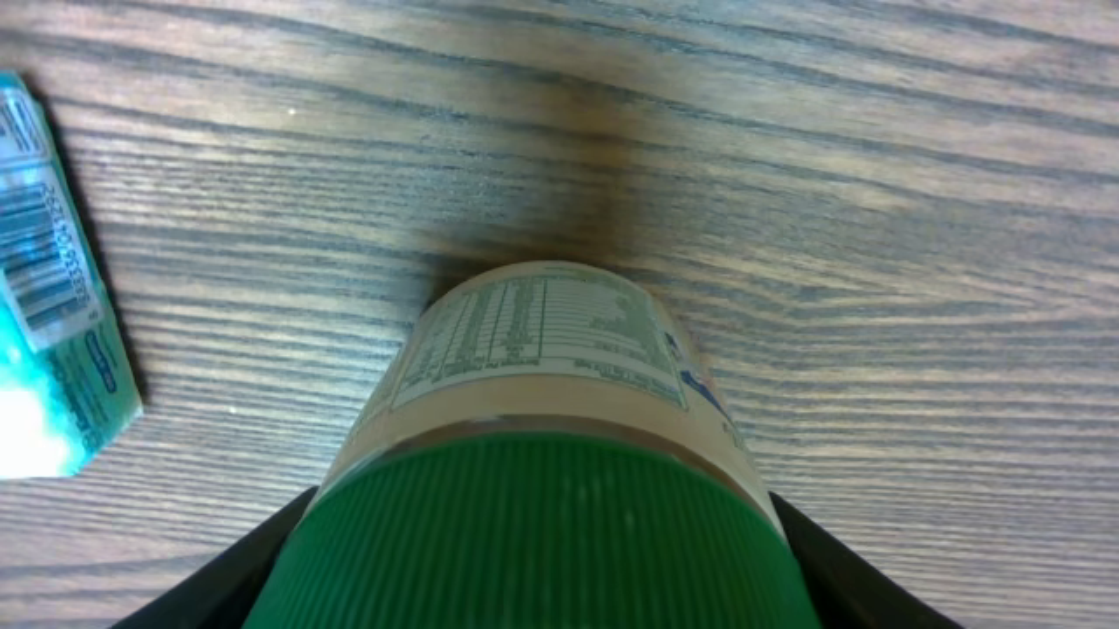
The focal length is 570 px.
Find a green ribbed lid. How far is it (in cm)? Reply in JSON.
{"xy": [521, 530], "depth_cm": 5.4}
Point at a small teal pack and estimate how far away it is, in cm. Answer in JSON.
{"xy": [67, 385], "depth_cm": 11.1}
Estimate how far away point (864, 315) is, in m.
0.12
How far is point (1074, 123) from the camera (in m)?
0.10
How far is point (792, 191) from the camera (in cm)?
11.0
